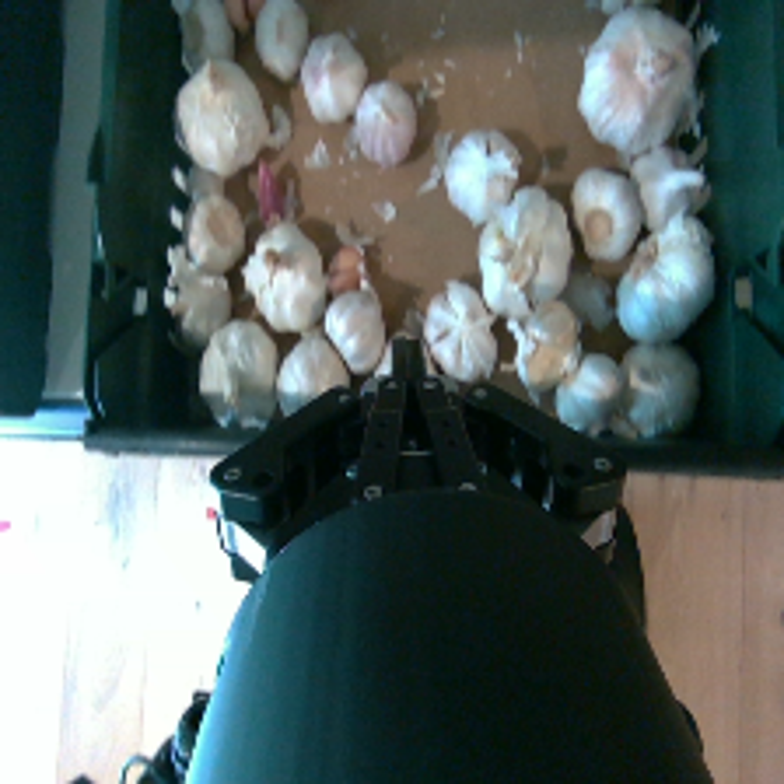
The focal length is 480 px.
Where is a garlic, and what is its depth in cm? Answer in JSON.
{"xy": [463, 327], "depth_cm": 27.6}
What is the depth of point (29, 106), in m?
0.446
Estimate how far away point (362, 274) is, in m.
0.297
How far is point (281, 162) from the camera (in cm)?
31.5
